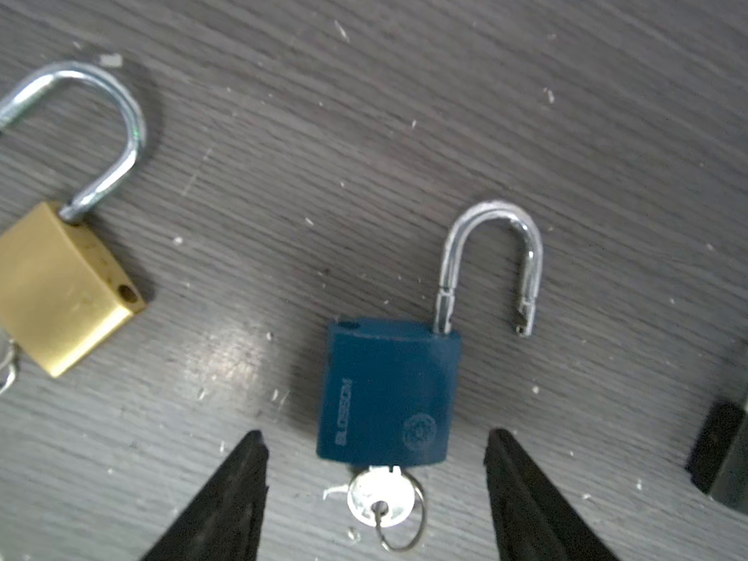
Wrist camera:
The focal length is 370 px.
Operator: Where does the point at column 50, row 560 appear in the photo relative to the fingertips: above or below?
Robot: In the photo, the point at column 50, row 560 is below the fingertips.
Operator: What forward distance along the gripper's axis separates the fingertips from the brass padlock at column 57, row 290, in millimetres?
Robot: It's 17 millimetres.
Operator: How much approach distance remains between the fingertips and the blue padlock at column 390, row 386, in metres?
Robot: Something like 0.010 metres.
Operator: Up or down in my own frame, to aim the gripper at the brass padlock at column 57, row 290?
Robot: The gripper should go up.
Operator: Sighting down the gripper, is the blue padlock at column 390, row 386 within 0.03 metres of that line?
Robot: yes
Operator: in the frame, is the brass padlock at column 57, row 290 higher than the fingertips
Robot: Yes.
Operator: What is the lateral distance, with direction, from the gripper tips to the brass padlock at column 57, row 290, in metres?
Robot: Roughly 0.080 metres to the left.
